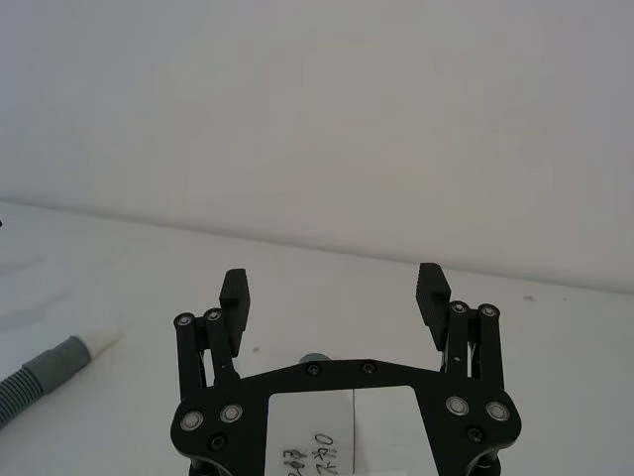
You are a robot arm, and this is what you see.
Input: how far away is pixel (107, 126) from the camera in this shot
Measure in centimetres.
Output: about 48.6 centimetres
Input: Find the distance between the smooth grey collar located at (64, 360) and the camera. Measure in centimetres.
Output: about 30.4 centimetres
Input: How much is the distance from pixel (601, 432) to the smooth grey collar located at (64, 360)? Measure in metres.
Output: about 0.421 metres
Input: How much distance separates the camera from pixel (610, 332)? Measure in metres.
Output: about 0.398 metres
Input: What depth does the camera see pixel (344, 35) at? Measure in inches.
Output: about 15.0 inches
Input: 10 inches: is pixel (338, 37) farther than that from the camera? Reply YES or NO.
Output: YES
